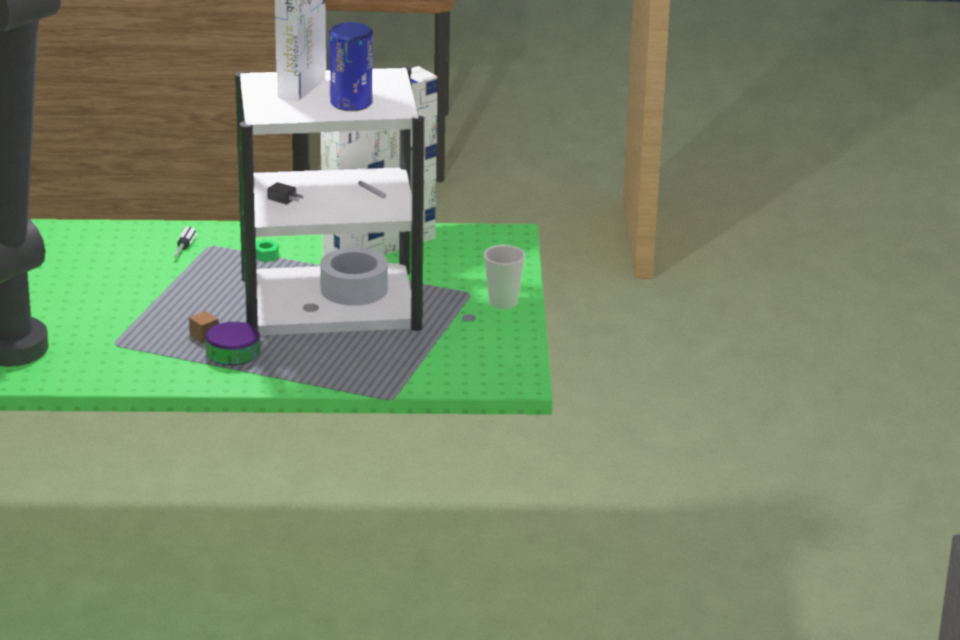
Tell me which of the can at x=232, y=343 and the spot at pixel x=33, y=206 is more distant from the lens.
Comparing the can at x=232, y=343 with the spot at pixel x=33, y=206, the object at greater depth is the spot at pixel x=33, y=206.

what's the real distance the block at x=201, y=325 to the charger at x=283, y=193
(Unit: centimetres)
A straight line from the block at x=201, y=325 to the charger at x=283, y=193 would be 24 centimeters long.

How distant is the can at x=232, y=343 from the spot at pixel x=508, y=273? (Unit: centimetres)
distance from the spot at pixel x=508, y=273 to the can at x=232, y=343 is roughly 46 centimeters

